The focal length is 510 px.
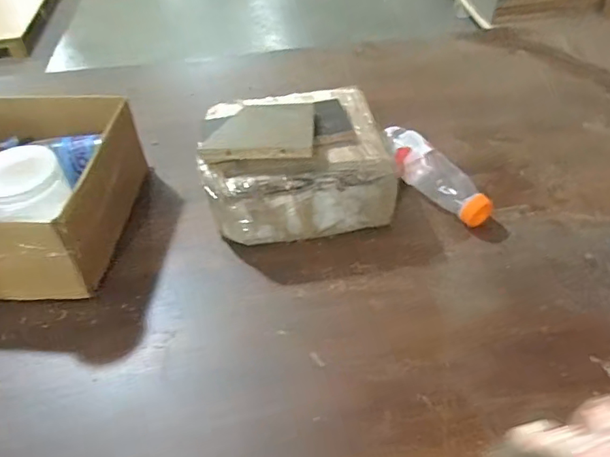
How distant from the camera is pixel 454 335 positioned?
550 mm

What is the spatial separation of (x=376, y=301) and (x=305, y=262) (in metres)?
0.100

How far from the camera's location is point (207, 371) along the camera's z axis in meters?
0.530

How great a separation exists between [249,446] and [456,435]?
191mm

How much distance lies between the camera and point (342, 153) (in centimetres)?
60.2

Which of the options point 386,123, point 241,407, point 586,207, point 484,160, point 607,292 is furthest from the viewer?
point 386,123

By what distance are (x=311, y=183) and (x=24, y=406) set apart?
14.55 inches

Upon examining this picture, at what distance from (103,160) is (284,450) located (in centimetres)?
38.6

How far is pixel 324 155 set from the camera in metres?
0.601

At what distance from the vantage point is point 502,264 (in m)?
0.604

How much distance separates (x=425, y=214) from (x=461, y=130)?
0.185 metres

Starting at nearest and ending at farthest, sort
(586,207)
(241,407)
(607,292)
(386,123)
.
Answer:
(241,407) < (607,292) < (586,207) < (386,123)

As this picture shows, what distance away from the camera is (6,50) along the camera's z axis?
229.7cm

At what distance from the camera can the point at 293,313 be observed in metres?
0.568

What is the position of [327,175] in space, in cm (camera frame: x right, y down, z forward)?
(2.6, -6.0, 58.5)

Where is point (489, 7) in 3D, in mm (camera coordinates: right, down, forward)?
(841, -1007, 2326)

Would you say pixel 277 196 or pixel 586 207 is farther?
pixel 586 207

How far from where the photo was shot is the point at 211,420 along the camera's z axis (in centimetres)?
49.4

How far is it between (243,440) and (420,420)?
16.8cm

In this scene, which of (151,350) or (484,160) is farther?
(484,160)

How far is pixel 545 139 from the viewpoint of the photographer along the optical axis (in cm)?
75.9

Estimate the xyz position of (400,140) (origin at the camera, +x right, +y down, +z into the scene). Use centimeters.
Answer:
(12.9, -12.0, 69.1)
